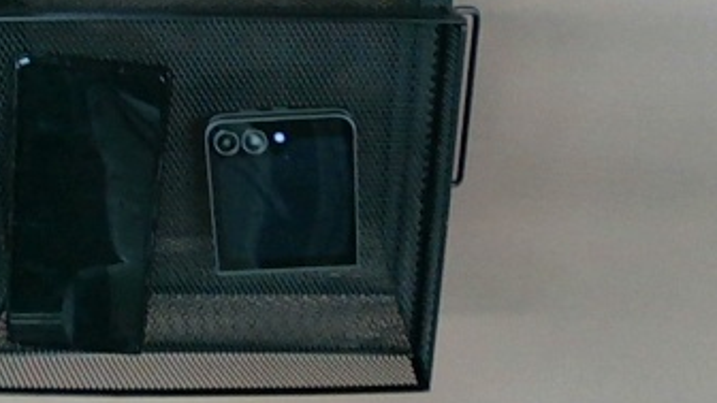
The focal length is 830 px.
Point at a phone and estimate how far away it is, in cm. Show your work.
Pixel: (278, 163)
Edges: (209, 193), (354, 188)
Apparent size = √((354 - 209)² + (193 - 188)²) = 145 px
True size ≈ 8.0 cm
Depth = focal length × true size / apparent size = 830 × 8.0 / 145 = 45.8 cm
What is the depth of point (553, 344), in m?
0.61
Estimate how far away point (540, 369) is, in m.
0.61
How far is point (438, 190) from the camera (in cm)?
41.3
